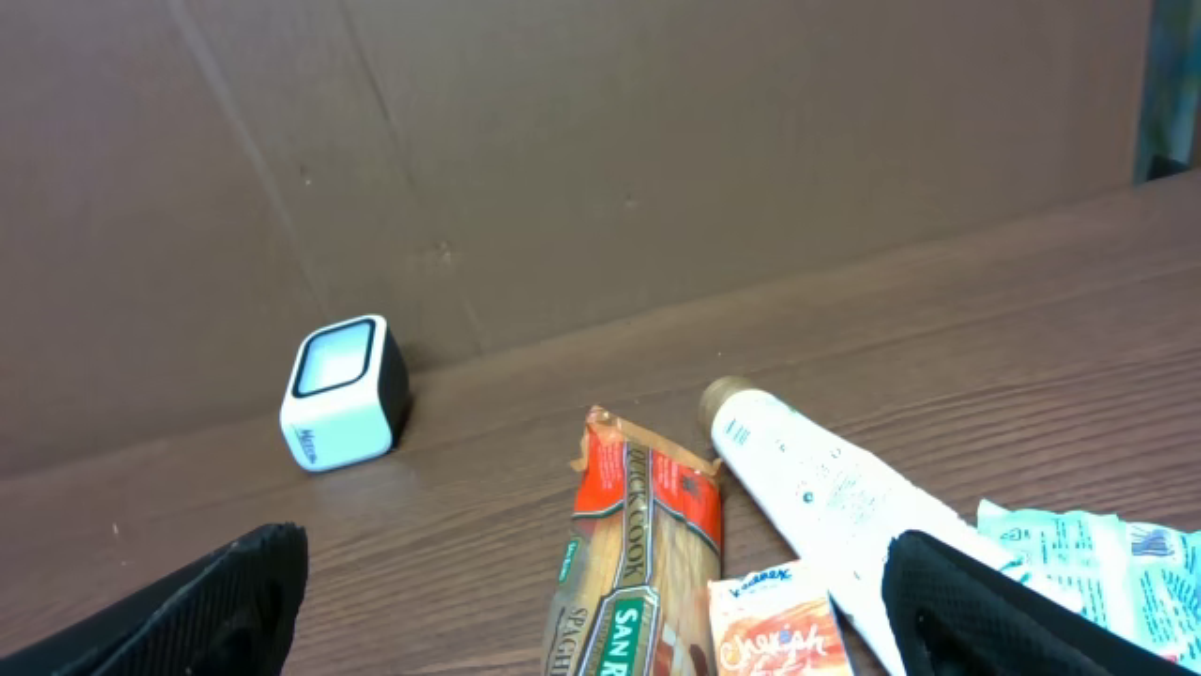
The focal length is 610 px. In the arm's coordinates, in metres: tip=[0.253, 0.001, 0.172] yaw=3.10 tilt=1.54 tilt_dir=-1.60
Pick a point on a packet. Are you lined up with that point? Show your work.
Packet: pixel (627, 626)
Going straight down, the gripper lands: below the image
Error right in the image ≈ -0.025 m
Error up in the image ≈ 0.090 m
Image right, in the arm's axes = (cos(yaw), sin(yaw)) = (cos(3.10), sin(3.10)) = (-0.999, 0.042)
Image up, in the arm's axes = (-sin(yaw), cos(yaw)) = (-0.042, -0.999)
Move = error right × image right + error up × image up = -0.025 × (-0.999, 0.042) + 0.090 × (-0.042, -0.999) = (0.021, -0.091) m
New position = tip + move = (0.253, 0.001) + (0.021, -0.091) = (0.274, -0.090) m
Length of the move = √(0.021² + (-0.091)²) = 0.093 m
Lined up (within 0.02 m)? 0.093 ≥ 0.02, so no
